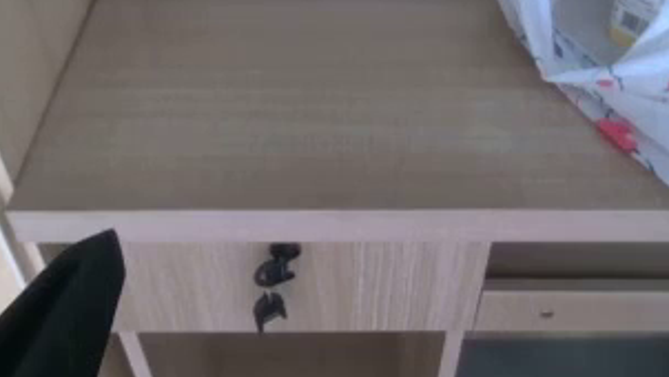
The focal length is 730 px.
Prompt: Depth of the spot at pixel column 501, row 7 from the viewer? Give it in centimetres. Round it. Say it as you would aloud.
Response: Sixty-two centimetres

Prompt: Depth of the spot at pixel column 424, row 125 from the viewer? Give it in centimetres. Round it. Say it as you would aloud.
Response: Fifty-four centimetres

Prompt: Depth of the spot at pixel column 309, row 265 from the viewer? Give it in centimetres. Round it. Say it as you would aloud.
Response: Fifty-two centimetres

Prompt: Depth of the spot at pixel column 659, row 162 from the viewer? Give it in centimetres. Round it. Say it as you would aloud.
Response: Forty-nine centimetres

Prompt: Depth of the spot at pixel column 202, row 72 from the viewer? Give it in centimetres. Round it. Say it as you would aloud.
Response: Fifty-eight centimetres

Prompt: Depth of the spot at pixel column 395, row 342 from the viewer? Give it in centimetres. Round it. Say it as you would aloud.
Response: One hundred eight centimetres

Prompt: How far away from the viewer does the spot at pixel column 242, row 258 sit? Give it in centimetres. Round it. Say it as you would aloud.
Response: Fifty-one centimetres

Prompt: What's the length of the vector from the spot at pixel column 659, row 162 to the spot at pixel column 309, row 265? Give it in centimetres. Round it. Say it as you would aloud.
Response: Twenty-five centimetres

